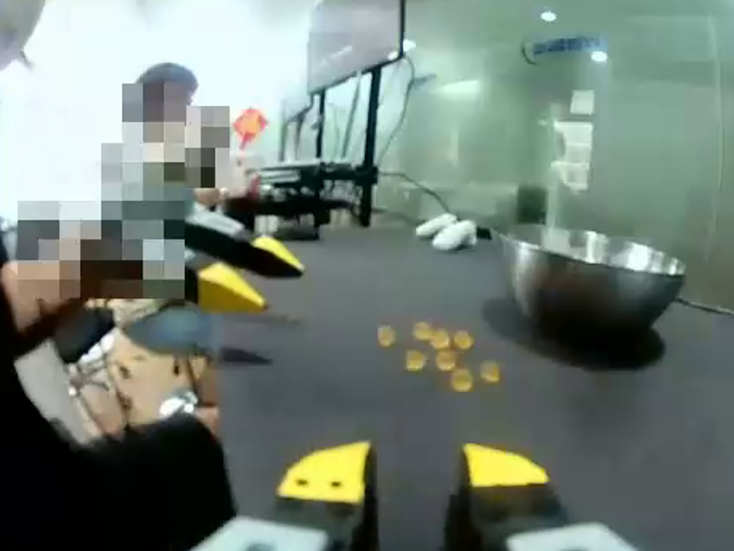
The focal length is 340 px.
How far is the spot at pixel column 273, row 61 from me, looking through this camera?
275 centimeters from the camera.

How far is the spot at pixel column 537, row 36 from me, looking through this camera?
66 centimeters from the camera.

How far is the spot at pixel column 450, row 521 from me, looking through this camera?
11 centimeters from the camera.

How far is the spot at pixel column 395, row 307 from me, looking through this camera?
35 centimeters from the camera.

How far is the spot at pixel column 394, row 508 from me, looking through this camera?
12 centimeters from the camera.

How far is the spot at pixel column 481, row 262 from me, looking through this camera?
56 centimeters from the camera.

